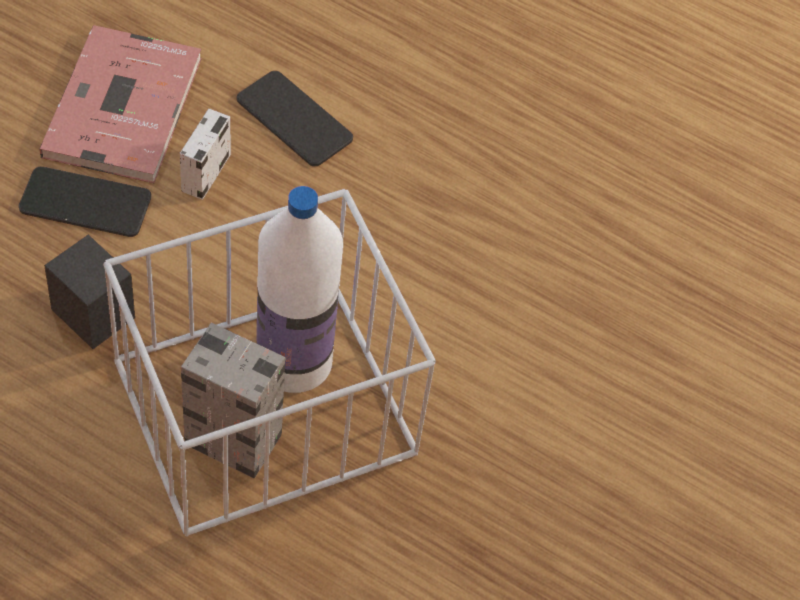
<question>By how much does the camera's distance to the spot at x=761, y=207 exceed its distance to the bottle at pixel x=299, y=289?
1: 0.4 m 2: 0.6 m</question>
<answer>1</answer>
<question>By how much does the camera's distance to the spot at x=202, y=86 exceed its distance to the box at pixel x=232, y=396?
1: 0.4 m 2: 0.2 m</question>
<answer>1</answer>
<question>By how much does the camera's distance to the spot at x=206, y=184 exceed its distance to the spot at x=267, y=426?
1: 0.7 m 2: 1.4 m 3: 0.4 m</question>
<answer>3</answer>
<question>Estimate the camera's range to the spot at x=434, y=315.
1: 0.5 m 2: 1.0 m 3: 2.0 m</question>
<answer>3</answer>
